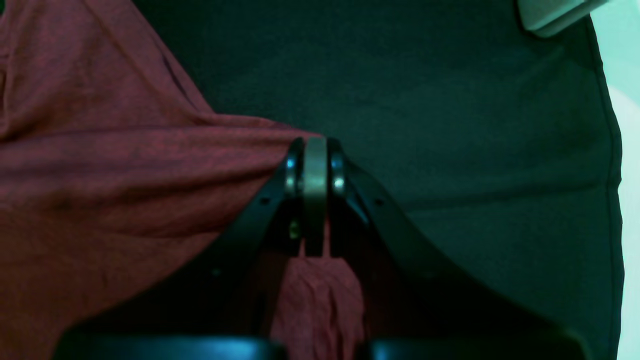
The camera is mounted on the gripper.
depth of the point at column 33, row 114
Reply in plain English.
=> Roughly 154 millimetres.
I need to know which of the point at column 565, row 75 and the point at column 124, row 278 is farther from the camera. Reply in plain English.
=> The point at column 565, row 75 is further away.
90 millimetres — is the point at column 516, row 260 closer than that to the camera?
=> No.
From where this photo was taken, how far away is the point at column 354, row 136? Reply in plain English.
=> About 181 millimetres from the camera.
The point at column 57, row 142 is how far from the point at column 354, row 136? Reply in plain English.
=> About 175 millimetres, straight-line.
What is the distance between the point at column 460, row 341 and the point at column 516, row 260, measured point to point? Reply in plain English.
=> Around 200 millimetres, point to point.
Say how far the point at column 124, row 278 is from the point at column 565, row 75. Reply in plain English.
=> 328 millimetres
